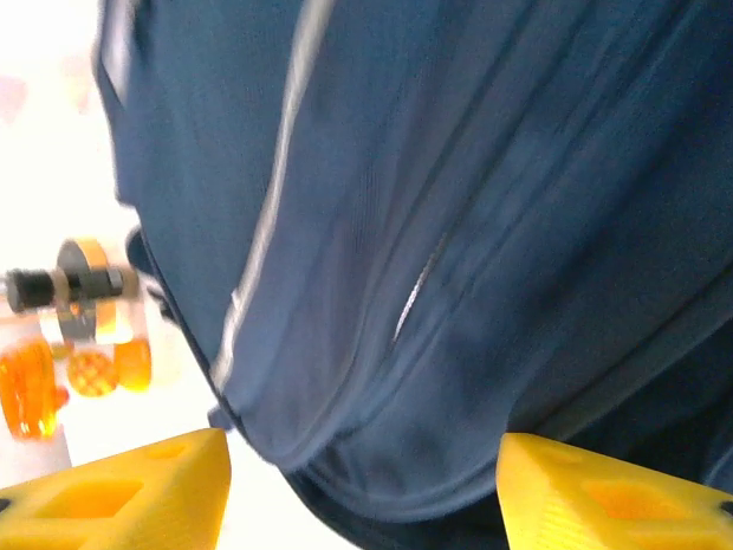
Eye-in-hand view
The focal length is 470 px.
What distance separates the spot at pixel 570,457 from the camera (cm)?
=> about 7.8 cm
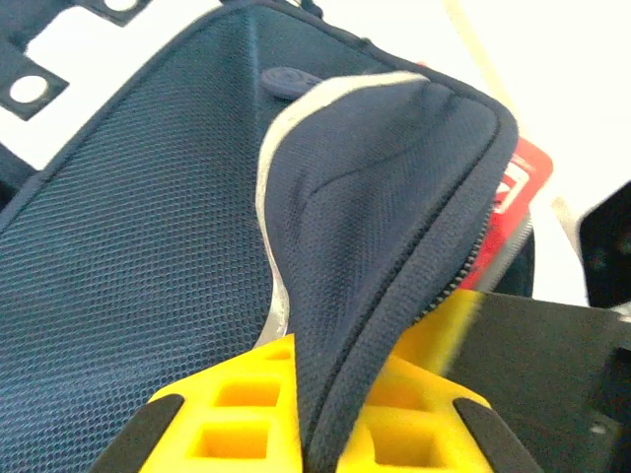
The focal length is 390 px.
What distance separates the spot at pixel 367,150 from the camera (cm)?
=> about 8.6 cm
